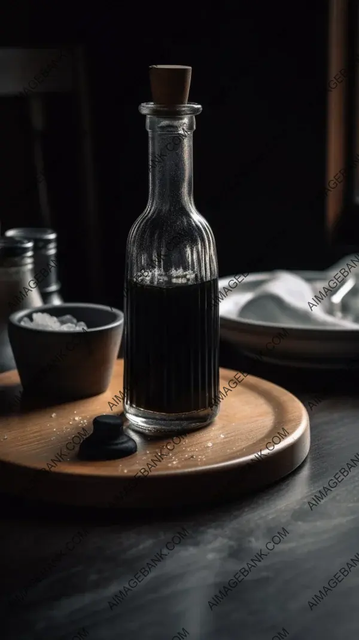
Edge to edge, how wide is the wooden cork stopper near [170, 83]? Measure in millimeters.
31 millimeters
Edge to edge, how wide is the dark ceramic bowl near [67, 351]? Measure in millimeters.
76 millimeters
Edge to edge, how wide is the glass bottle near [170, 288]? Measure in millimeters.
59 millimeters
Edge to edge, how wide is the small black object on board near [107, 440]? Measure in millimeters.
32 millimeters
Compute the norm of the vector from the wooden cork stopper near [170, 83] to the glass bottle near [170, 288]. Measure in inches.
5.1 inches
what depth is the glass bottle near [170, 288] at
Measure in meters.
0.785 meters
